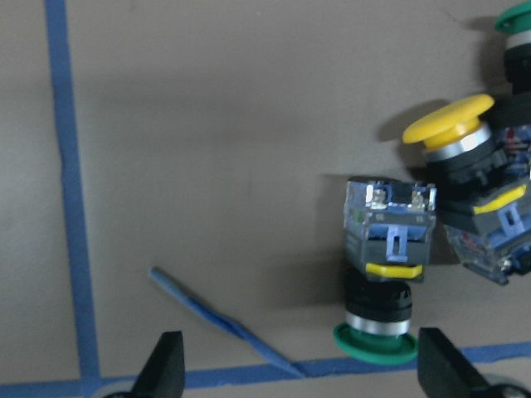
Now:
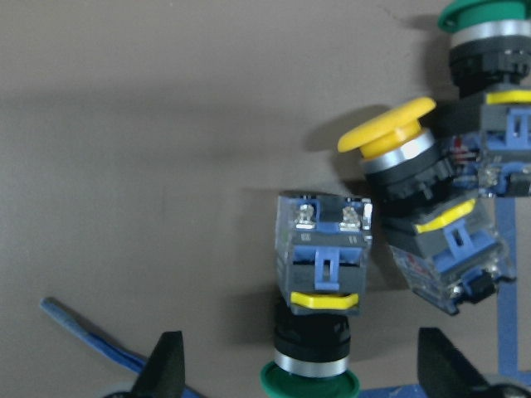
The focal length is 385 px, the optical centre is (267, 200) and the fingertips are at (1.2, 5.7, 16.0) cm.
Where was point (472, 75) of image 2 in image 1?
[526, 73]
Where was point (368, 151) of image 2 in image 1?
[431, 142]
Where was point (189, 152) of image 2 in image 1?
[271, 142]
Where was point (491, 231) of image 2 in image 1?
out of view
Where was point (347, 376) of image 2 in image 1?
[407, 337]
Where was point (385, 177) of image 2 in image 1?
[446, 166]
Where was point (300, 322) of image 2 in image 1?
[370, 288]
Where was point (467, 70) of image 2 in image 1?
[521, 69]
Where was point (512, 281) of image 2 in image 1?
out of view
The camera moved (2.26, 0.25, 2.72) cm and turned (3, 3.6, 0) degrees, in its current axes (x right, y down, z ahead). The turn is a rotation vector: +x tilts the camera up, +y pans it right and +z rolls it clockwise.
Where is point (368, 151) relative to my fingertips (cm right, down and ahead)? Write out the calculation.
In image 1: (431, 142)
Lens distortion: small
Corrected for the turn = (431, 142) rotated by (-3, -3.6, 0) degrees = (402, 164)
Shift in x = 402 − 368 = 34 px
Pixels from centre = 402 − 267 = 135 px
Depth = (focal length × move right − pixels from centre × move ahead) / shift = (385 × 2.26 − 135 × 2.72) / 34 = (870.1 − 367.2) / 34 = 502.9 / 34 = 14.8 cm
Right of the camera = (x − centre x) × depth / focal length = (368 − 267) × 14.8 / 385 = 3.9 cm
Down from the camera = (y − centre y) × depth / focal length = (151 − 200) × 14.8 / 385 = -1.9 cm
From the fingertips = (right, down, depth) − fingertips = (3.9, -1.9, 14.8) − (1.2, 5.7, 16.0) = (2.7, -7.6, -1.2) cm
Would the fingertips close on that exact spot? no
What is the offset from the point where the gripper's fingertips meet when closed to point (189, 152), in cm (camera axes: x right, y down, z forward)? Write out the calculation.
In image 1: (271, 142)
Lens distortion: small
Corrected for the turn = (271, 142) rotated by (-3, -3.6, 0) degrees = (247, 162)
Shift in x = 247 − 189 = 58 px
Pixels from centre = 247 − 267 = -20 px
Depth = (focal length × move right − pixels from centre × move ahead) / shift = (385 × 2.26 − (-20) × 2.72) / 58 = (870.1 − (-54.4)) / 58 = 924.5 / 58 = 15.9 cm
Right of the camera = (x − centre x) × depth / focal length = (189 − 267) × 15.9 / 385 = -3.2 cm
Down from the camera = (y − centre y) × depth / focal length = (152 − 200) × 15.9 / 385 = -2.0 cm
From the fingertips = (right, down, depth) − fingertips = (-3.2, -2.0, 15.9) − (1.2, 5.7, 16.0) = (-4.4, -7.7, -0.1) cm
Would the fingertips close on that exact spot? no
